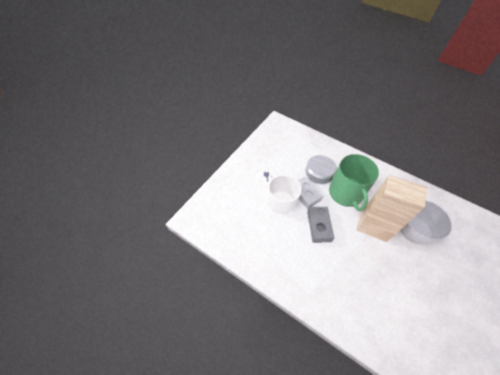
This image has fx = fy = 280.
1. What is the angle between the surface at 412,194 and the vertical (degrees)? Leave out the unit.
90
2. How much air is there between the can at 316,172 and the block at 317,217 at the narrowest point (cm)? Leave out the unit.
8.4
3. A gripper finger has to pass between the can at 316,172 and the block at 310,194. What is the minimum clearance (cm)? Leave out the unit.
1.5
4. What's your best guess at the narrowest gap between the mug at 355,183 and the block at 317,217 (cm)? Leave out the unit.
4.3
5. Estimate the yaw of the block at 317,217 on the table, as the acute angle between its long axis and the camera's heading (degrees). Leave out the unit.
4
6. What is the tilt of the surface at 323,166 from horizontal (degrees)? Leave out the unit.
0
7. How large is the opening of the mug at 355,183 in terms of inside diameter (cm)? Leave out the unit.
9.4
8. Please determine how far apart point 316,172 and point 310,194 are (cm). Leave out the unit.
6.9
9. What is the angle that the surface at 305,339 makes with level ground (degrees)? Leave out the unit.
0
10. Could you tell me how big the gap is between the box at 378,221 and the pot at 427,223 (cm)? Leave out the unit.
0.9
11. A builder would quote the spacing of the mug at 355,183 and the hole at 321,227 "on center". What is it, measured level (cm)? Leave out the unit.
15.2
